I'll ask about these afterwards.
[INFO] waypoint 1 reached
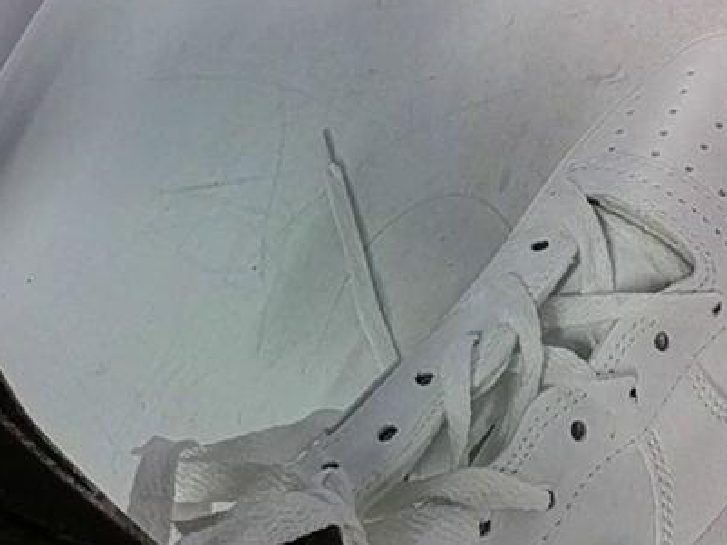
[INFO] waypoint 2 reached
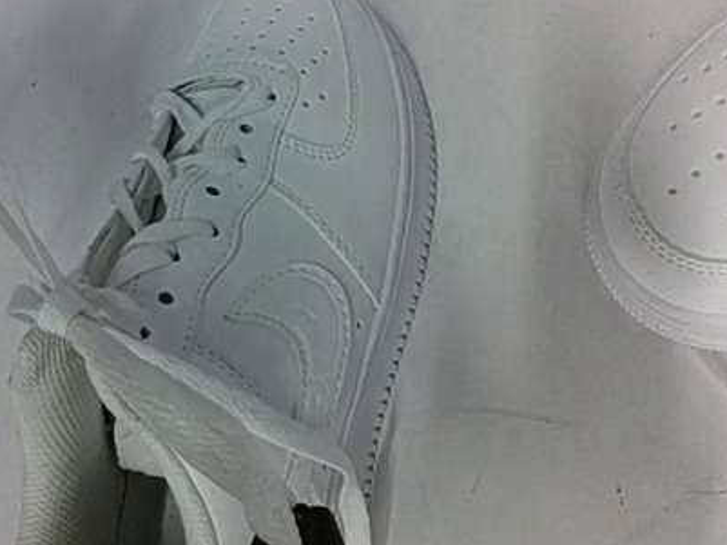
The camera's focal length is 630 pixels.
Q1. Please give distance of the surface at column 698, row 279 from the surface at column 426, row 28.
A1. approx 6.4 in

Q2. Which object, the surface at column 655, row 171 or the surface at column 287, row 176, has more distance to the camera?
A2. I think the surface at column 287, row 176.

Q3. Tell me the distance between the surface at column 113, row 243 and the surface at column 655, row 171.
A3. I get 5.8 in.

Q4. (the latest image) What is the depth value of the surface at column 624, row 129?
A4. Around 6.8 in.

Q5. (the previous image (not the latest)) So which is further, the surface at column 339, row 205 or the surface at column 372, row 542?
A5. The surface at column 339, row 205 is further.

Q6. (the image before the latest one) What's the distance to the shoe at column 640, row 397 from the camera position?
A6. 4.6 in.

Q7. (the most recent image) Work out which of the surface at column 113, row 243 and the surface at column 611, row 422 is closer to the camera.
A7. I'd say the surface at column 113, row 243.

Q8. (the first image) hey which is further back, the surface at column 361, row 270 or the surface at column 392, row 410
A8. the surface at column 361, row 270

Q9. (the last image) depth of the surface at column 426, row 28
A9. 10.1 in, roughly.

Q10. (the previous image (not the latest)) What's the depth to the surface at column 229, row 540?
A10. Depth: 3.3 in.

